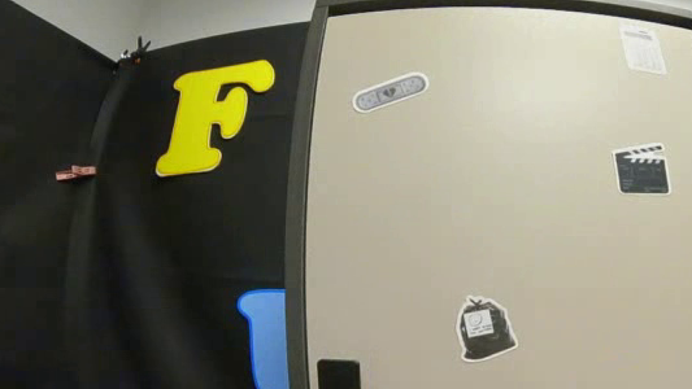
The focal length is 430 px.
The scene depth at the shoe cabinet door at (526, 218) is eleven inches.
The scene depth at the spot at (220, 324) is thirty inches.
In this image, the depth of the spot at (522, 38) is roughly twelve inches.
In terms of distance to the camera, between the spot at (361, 199) and the spot at (105, 135) the larger belongs to the spot at (105, 135).
